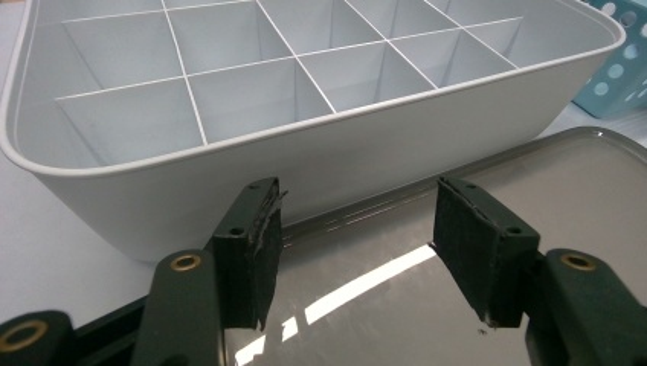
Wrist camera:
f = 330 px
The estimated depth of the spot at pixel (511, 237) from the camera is 7 cm.
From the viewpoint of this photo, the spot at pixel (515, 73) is 15 cm away.
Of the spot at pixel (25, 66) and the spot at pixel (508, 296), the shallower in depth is the spot at pixel (508, 296).
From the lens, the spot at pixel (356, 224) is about 18 cm away.
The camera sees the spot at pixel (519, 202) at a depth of 20 cm.
